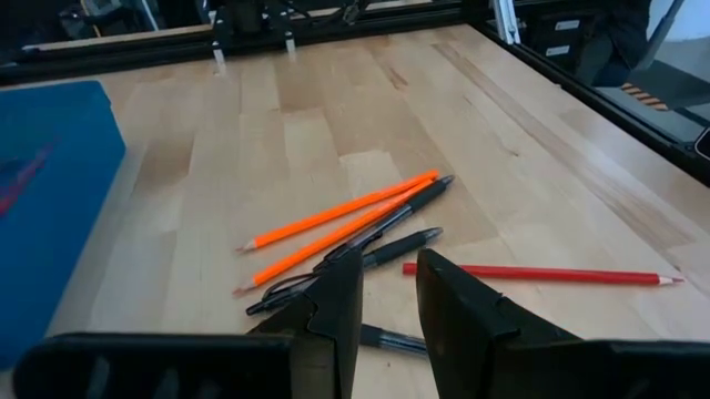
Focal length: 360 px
1. How much distance separates the camera from pixel (574, 21) in meters?
0.620 m
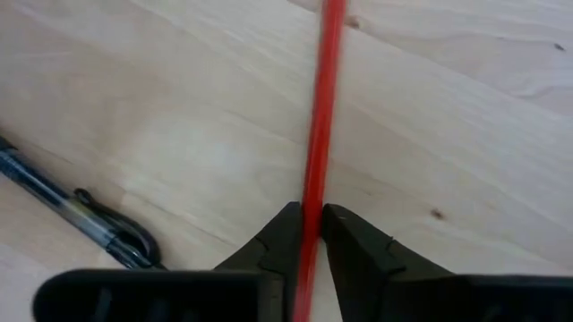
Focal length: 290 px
2. How much distance separates the camera from pixel (491, 135) in meters?
0.084 m
